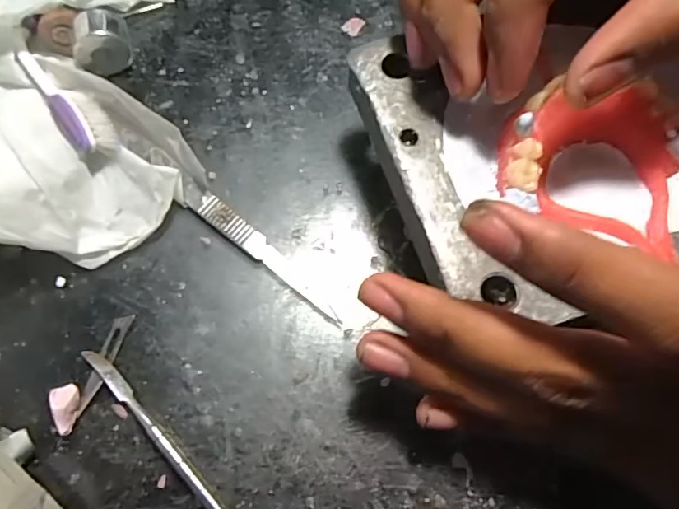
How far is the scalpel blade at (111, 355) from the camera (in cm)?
18.7
